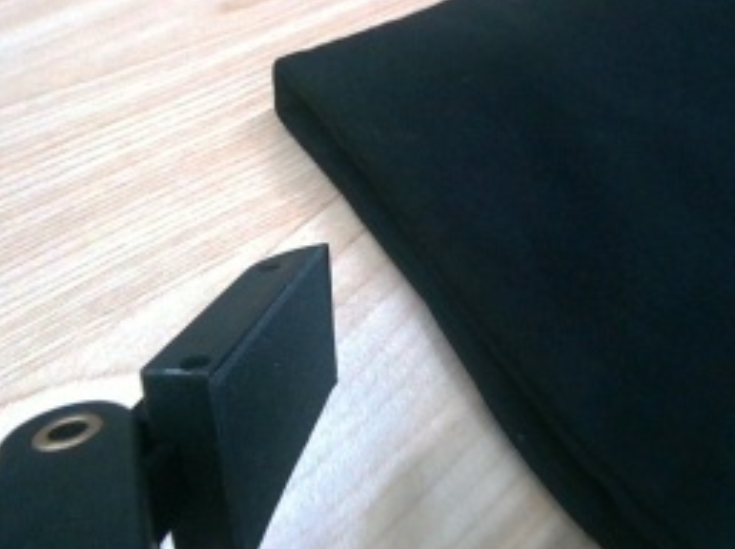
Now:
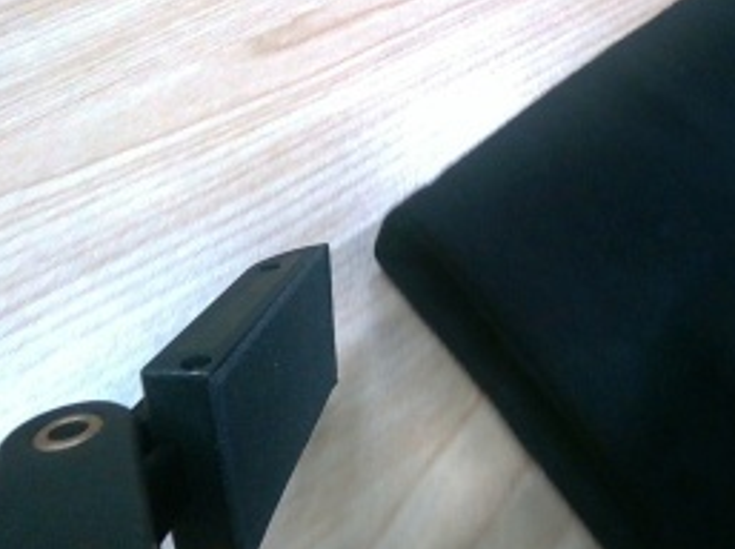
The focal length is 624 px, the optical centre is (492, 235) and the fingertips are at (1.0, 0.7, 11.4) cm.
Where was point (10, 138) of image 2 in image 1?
[59, 62]
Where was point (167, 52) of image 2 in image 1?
[164, 12]
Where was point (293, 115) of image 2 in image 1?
[240, 44]
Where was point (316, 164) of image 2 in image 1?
[250, 69]
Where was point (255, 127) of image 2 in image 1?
[213, 51]
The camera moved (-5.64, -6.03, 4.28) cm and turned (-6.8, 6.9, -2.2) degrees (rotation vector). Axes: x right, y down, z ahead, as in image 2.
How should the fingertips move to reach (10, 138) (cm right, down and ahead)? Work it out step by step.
In image 1: (59, 62)
Lens distortion: small
Corrected for the turn = (59, 62) rotated by (6.8, -6.9, 2.2) degrees = (-78, -64)
Parallax in y = -64 − 138 = -202 px
Pixels from centre = -64 − 235 = -299 px
Depth = (focal length × move down − pixels from centre × move ahead) / parallax = (624 × (-6.03) − (-299) × 4.28) / (-202) = (-3762.72 − (-1279.72)) / (-202) = -2483 / (-202) = 12.3 cm
Right of the camera = (x − centre x) × depth / focal length = (10 − 492) × 12.3 / 624 = -9.5 cm
Down from the camera = (y − centre y) × depth / focal length = (138 − 235) × 12.3 / 624 = -1.9 cm
Offset = (right, down, depth) − fingertips = (-9.5, -1.9, 12.3) − (1.0, 0.7, 11.4) = (-10.5, -2.6, 0.9) cm
Is that point where the fingertips would close? no
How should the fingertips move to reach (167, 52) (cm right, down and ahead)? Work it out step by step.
In image 1: (164, 12)
Lens distortion: small
Corrected for the turn = (164, 12) rotated by (6.8, -6.9, 2.2) degrees = (50, -113)
Parallax in y = -113 − 52 = -165 px
Pixels from centre = -113 − 235 = -348 px
Depth = (focal length × move down − pixels from centre × move ahead) / parallax = (624 × (-6.03) − (-348) × 4.28) / (-165) = (-3762.72 − (-1489.44)) / (-165) = -2273.28 / (-165) = 13.8 cm
Right of the camera = (x − centre x) × depth / focal length = (167 − 492) × 13.8 / 624 = -7.2 cm
Down from the camera = (y − centre y) × depth / focal length = (52 − 235) × 13.8 / 624 = -4.0 cm
Offset = (right, down, depth) − fingertips = (-7.2, -4.0, 13.8) − (1.0, 0.7, 11.4) = (-8.2, -4.7, 2.4) cm
Is that point where the fingertips would close? no
